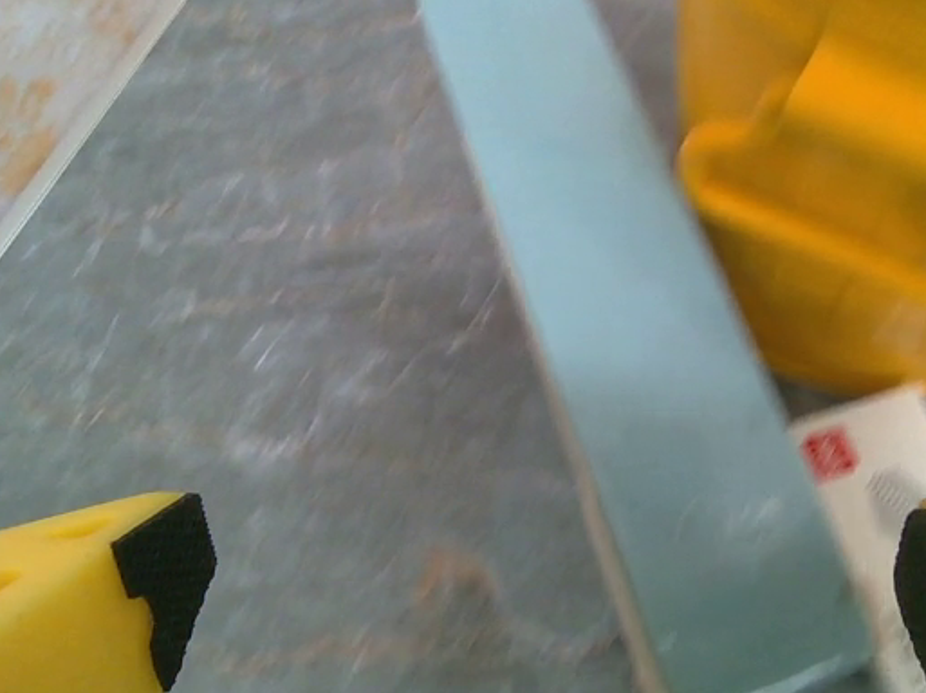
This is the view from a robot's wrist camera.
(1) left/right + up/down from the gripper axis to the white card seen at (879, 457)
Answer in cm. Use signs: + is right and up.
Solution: 6.3, -2.1
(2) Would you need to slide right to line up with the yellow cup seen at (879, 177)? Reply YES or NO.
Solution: YES
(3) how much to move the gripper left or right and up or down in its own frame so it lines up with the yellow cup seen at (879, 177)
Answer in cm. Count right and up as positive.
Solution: 3.9, 4.4
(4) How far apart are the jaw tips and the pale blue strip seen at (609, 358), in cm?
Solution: 3.0
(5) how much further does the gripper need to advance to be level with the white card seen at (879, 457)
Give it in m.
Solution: 0.040
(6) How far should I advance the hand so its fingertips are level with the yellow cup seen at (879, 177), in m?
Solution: 0.014
